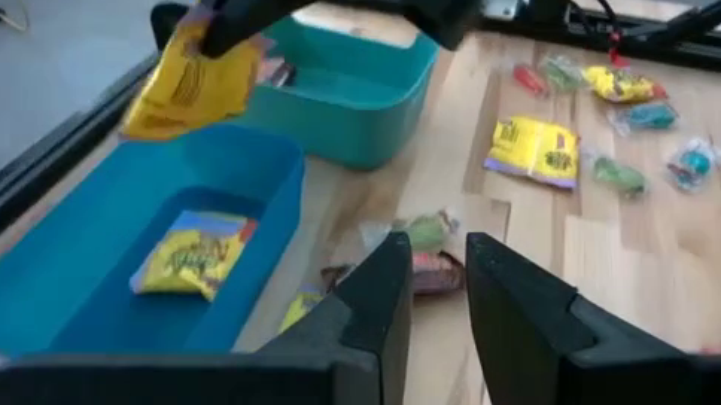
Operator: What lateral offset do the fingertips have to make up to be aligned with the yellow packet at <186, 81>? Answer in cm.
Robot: Should be 10.8 cm left.
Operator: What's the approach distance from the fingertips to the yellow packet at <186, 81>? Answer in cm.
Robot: Approx. 12.8 cm.
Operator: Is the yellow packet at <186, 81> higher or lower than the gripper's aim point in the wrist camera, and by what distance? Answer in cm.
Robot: That's 1.7 cm up, gripper frame.
